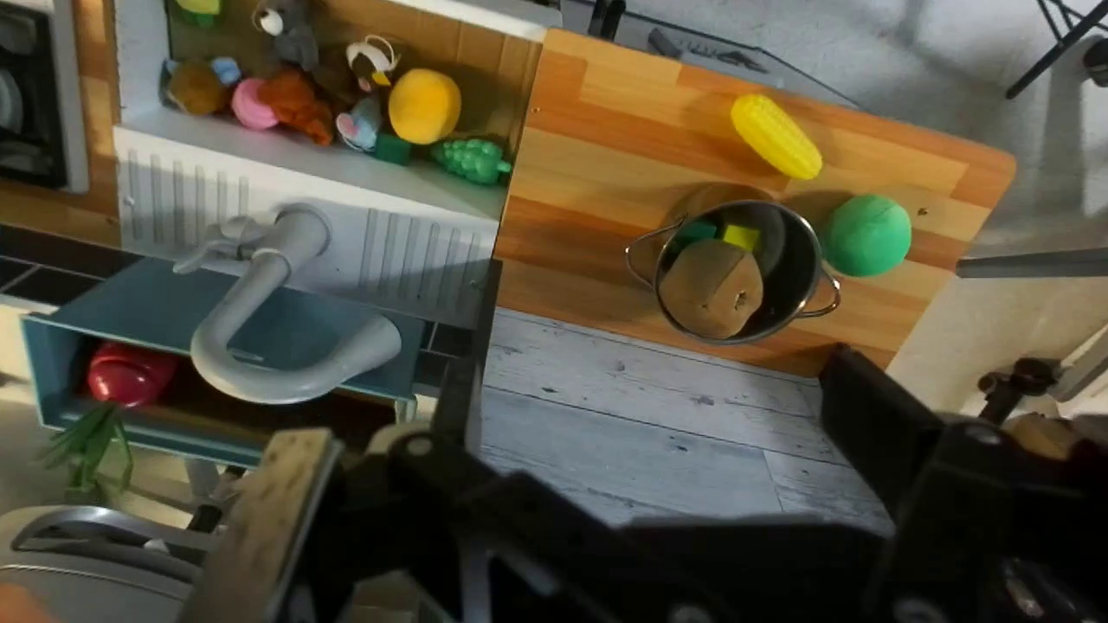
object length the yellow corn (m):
0.089
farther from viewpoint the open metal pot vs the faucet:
open metal pot
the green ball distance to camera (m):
0.499
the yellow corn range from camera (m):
0.477
